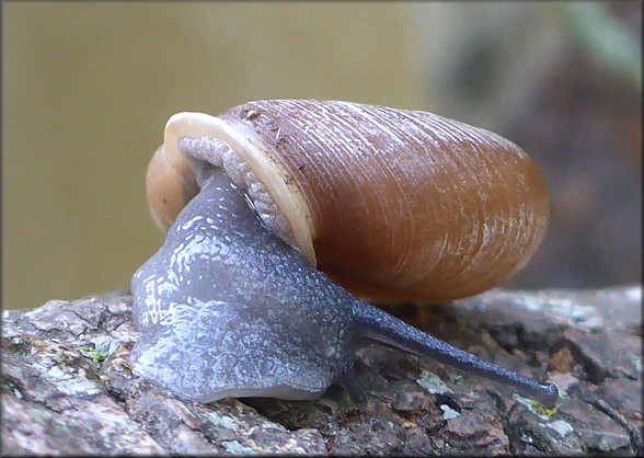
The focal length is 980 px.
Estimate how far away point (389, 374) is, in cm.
6.5
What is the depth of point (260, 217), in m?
0.065
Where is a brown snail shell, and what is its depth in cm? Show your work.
Location: (370, 192)
Edge pixels: (163, 146), (541, 231)
Span in pixels = √((541 - 163)² + (231 - 146)²) = 387 px
Actual span ≈ 2.6 cm
Distance from the camera = focal length × actual span / span in pixels = 980 × 2.6 / 387 = 6.6 cm
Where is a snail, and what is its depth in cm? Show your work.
Location: (322, 244)
Edge pixels: (135, 290), (542, 185)
Span in pixels = √((542 - 135)² + (290 - 185)²) = 420 px
Actual span ≈ 2.8 cm
Distance from the camera = focal length × actual span / span in pixels = 980 × 2.8 / 420 = 6.5 cm
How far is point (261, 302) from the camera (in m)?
0.062
